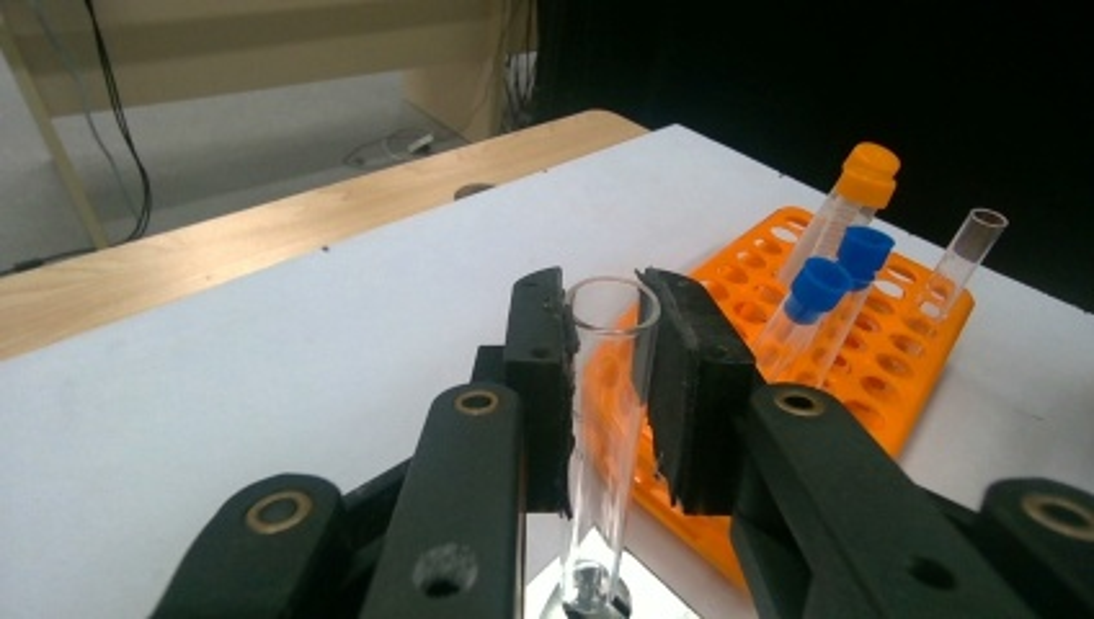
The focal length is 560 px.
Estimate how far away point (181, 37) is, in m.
1.227
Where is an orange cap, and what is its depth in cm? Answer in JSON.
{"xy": [870, 163], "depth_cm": 24.2}
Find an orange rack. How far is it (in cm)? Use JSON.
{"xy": [883, 377], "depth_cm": 26.1}
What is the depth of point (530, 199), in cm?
43.8
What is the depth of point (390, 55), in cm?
157.3
